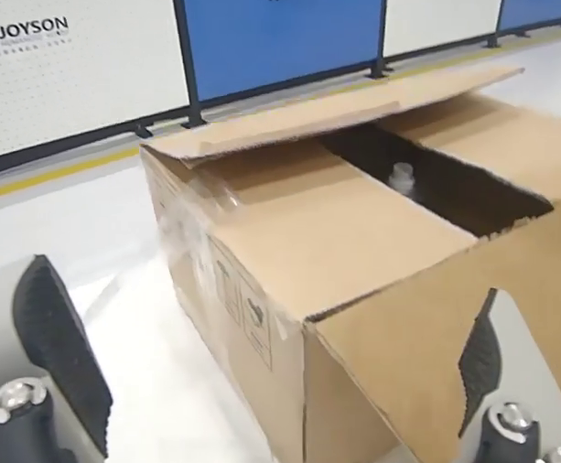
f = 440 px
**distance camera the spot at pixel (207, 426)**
31.3 centimeters

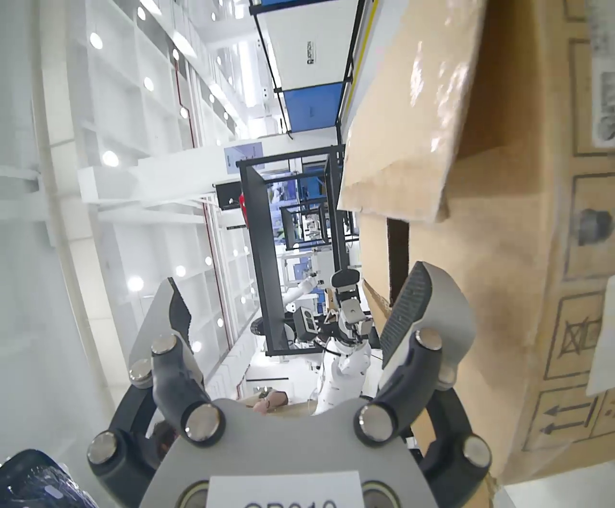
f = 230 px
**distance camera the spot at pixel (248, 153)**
373.2 centimeters

